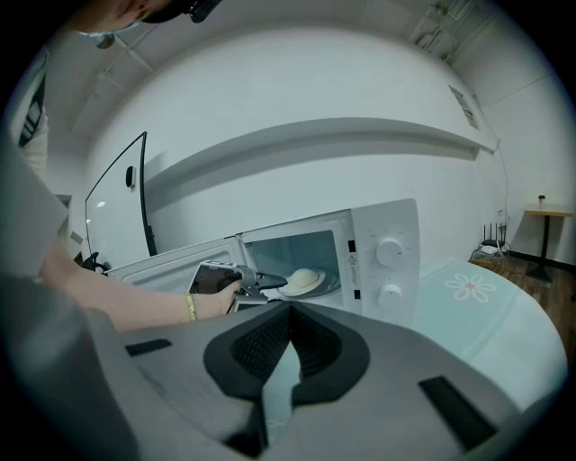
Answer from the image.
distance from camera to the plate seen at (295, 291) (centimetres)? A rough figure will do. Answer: 37 centimetres
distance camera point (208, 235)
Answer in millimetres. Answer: 778 millimetres
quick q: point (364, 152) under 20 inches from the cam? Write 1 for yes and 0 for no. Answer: 0
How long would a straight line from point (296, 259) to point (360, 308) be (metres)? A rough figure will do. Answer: 0.40 metres
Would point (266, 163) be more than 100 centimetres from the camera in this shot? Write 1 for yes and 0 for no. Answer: 0
